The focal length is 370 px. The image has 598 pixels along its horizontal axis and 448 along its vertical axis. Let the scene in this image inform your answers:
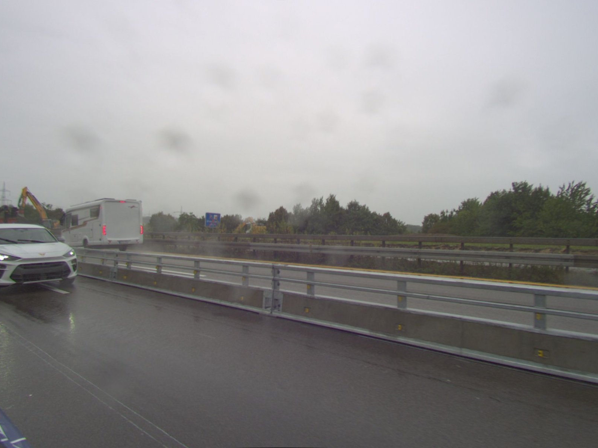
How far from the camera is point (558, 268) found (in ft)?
35.7

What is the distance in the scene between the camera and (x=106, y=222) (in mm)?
18871

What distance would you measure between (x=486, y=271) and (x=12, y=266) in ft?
43.0

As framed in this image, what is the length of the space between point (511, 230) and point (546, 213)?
610cm

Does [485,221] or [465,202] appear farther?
[465,202]

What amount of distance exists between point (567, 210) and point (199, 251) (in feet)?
149

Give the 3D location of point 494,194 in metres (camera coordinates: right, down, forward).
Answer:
(29.98, -4.38, 58.81)

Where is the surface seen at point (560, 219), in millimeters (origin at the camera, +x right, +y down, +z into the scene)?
(30647, -493, 45189)

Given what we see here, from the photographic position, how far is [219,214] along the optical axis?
5342cm

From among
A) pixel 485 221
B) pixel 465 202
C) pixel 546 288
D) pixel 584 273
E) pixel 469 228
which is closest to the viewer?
pixel 546 288

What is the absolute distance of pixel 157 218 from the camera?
65.2ft

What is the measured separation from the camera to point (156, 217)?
19.8 metres

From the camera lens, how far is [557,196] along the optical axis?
151 ft

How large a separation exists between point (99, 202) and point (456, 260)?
17.4 metres

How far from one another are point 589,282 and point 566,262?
643 millimetres

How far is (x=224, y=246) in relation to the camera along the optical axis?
18.5 metres

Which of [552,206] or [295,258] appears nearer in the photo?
[295,258]

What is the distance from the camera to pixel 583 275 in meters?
9.88

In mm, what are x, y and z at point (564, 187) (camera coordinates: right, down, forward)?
(32196, -4329, 46799)

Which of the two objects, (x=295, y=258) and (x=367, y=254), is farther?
(x=295, y=258)

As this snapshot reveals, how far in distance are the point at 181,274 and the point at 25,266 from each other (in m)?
4.07

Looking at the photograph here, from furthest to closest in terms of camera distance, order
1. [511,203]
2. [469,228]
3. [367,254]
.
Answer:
1. [469,228]
2. [511,203]
3. [367,254]

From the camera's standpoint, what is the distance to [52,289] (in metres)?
9.71
